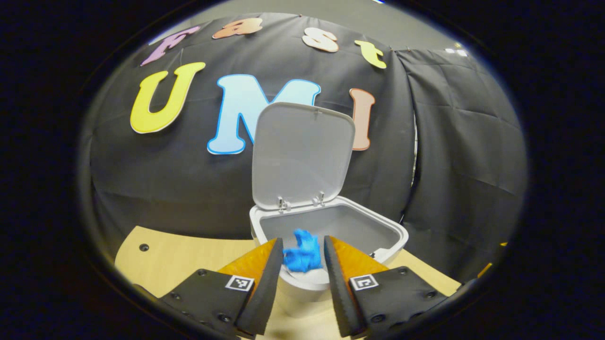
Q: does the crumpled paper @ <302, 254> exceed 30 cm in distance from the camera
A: no
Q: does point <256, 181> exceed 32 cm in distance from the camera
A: no
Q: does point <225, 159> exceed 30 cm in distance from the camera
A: yes
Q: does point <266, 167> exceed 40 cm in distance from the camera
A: no
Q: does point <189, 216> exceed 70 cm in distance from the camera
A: no
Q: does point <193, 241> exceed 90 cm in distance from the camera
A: no
